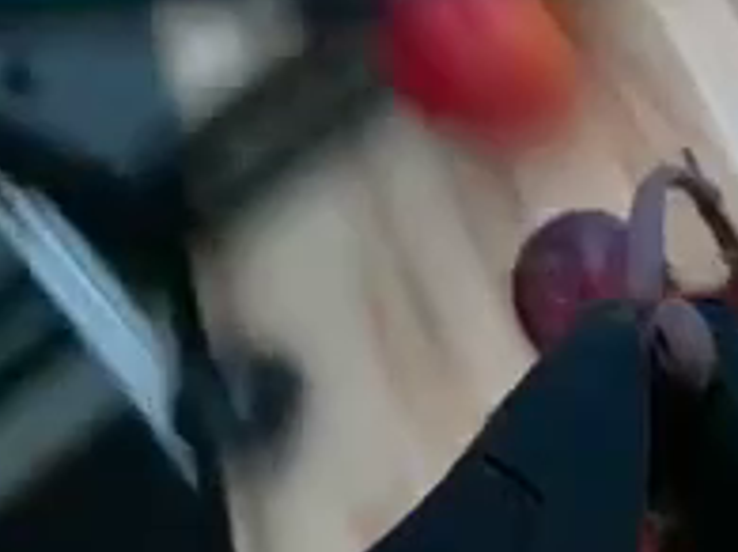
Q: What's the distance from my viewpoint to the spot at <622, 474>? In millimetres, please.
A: 72
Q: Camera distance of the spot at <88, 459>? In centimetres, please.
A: 67.9
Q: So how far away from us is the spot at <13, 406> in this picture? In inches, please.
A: 29.4
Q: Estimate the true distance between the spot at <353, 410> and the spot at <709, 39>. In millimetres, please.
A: 226
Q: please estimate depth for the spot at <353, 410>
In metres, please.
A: 0.565
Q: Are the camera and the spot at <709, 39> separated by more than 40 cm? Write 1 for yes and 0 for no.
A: 1
